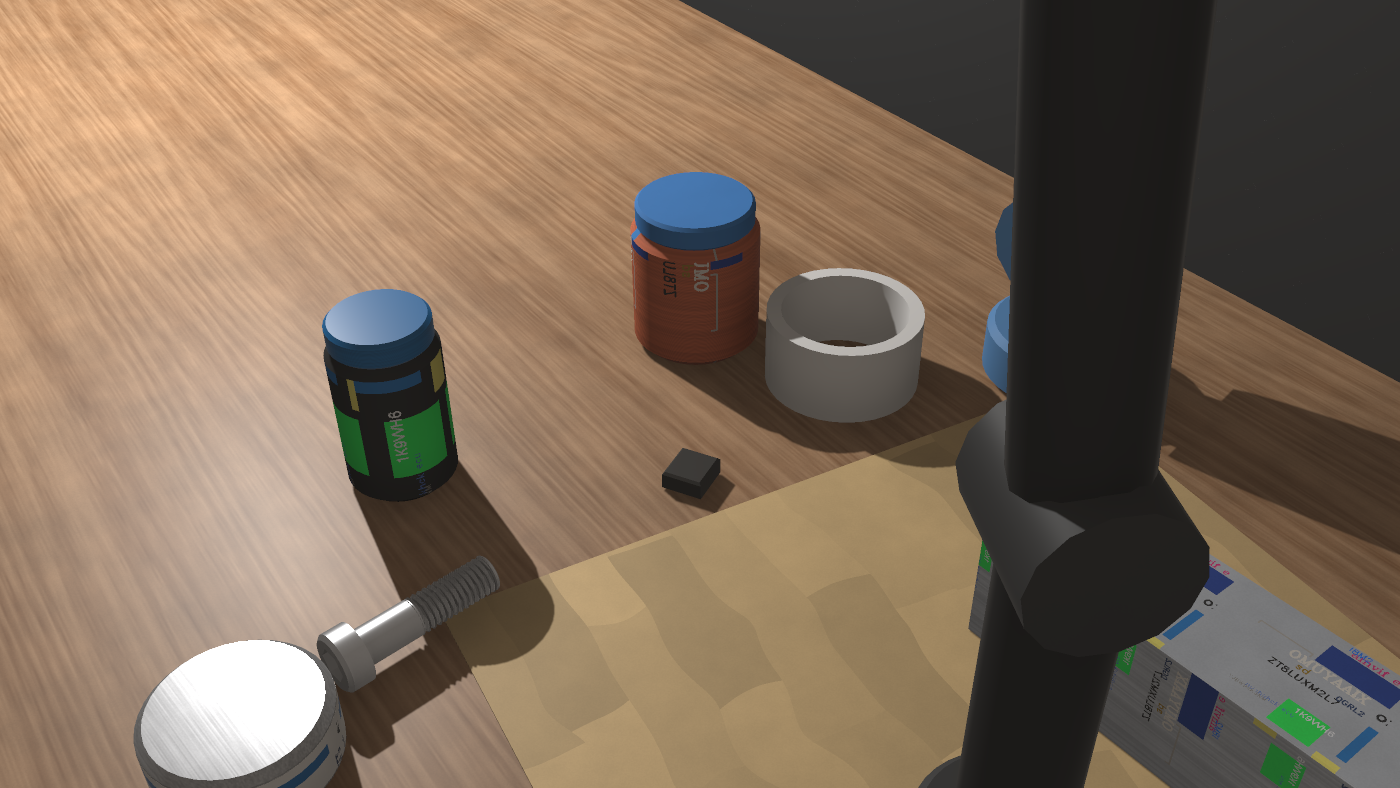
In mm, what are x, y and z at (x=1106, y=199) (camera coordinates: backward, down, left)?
(-345, -49, -102)

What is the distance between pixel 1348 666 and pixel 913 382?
12.33 inches

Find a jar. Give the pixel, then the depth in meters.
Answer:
(695, 267), 0.800 meters

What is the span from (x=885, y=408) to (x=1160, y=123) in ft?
1.566

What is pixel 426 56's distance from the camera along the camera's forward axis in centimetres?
122.9

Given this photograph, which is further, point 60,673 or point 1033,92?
point 60,673

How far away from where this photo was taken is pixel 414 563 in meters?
0.712

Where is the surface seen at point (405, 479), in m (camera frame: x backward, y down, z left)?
(-0.734, 0.046, 0.158)

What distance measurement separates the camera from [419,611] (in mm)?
654

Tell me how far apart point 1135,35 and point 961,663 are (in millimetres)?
398

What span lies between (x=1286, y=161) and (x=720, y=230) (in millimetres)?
429

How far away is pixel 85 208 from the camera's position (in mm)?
1013

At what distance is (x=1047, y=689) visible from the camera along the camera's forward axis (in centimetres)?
45.9

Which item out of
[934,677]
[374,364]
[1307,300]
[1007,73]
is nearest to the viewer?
[934,677]

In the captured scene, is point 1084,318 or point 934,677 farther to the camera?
point 934,677

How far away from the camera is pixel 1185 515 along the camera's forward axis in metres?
0.408

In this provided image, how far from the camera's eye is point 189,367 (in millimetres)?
852

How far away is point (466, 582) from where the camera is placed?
2.188 ft
